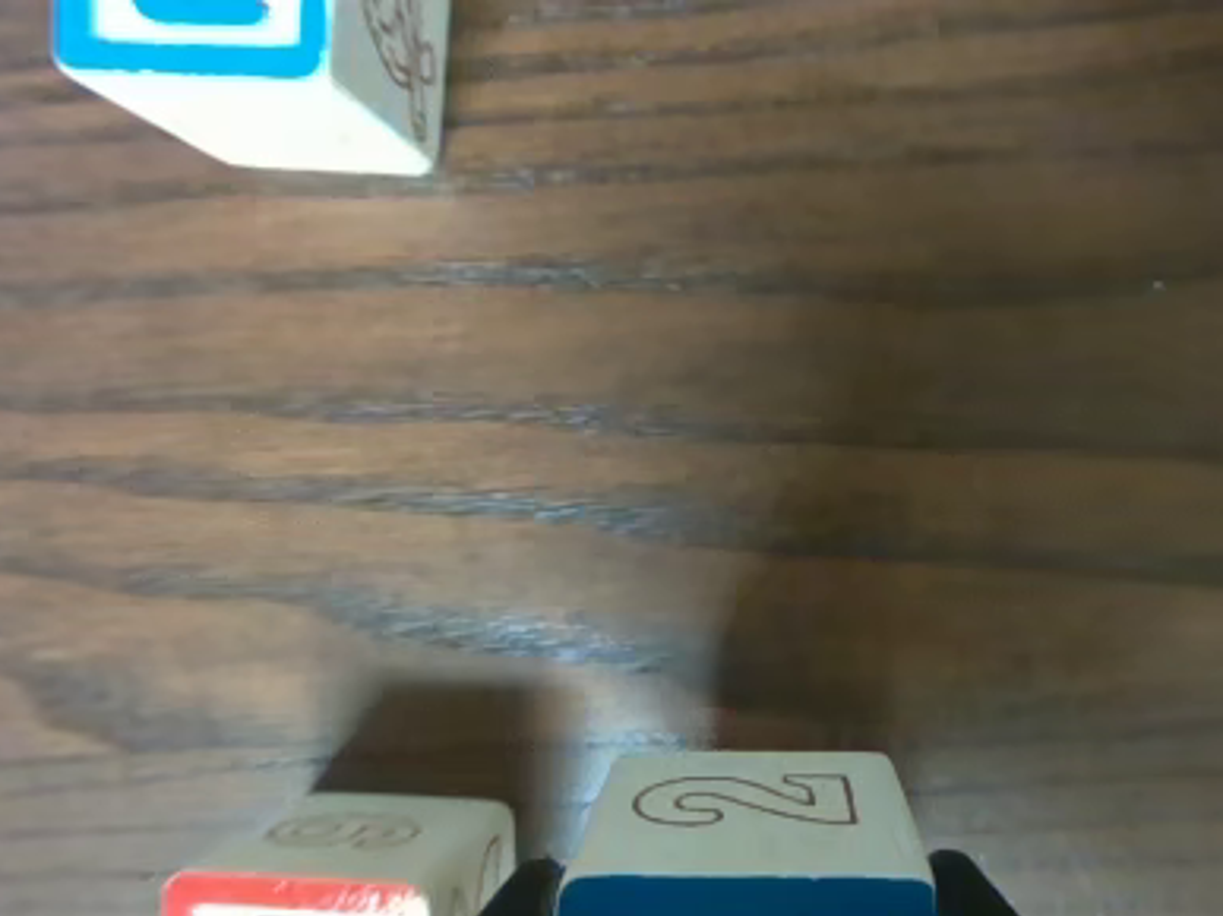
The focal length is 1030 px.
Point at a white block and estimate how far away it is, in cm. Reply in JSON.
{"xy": [289, 83], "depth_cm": 10.2}
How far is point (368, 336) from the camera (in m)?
0.134
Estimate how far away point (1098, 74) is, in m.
0.122
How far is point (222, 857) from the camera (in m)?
0.113
